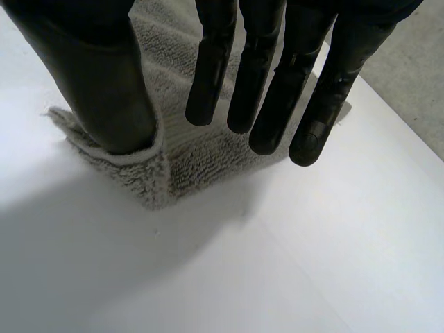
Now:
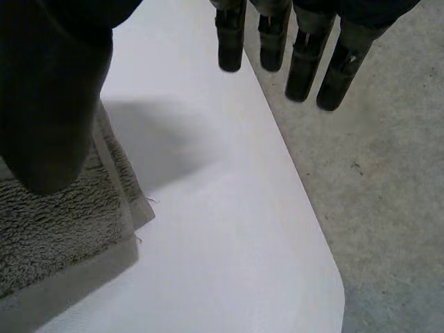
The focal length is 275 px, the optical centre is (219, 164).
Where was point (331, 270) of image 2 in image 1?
out of view
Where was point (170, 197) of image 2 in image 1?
[335, 147]
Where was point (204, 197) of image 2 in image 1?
[353, 145]
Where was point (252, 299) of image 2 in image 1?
[418, 216]
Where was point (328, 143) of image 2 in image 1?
[429, 83]
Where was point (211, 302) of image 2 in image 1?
[392, 215]
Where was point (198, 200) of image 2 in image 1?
[350, 147]
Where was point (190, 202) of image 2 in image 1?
[347, 149]
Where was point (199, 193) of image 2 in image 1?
[349, 143]
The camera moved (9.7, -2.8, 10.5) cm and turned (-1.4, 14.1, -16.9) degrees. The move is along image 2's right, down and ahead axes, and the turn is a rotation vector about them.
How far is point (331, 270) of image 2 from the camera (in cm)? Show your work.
In image 1: out of view, so can't triangulate
Depth ≈ 53.2 cm
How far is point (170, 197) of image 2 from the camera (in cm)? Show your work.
In image 1: (335, 147)
Lens distortion: small
Without the rotation = (335, 147) rotated by (1.4, -14.1, 16.9) degrees = (263, 164)
Parallax in x = 263 - 170 = 93 px
Pixels from centre = 263 - 219 = 44 px
Depth = (focal length · move right - pixels from centre · move ahead) / parallax = (275 · 9.7 - 44 · 10.5) / 93 = (2667.5 - 462) / 93 = 2205.5 / 93 = 23.7 cm
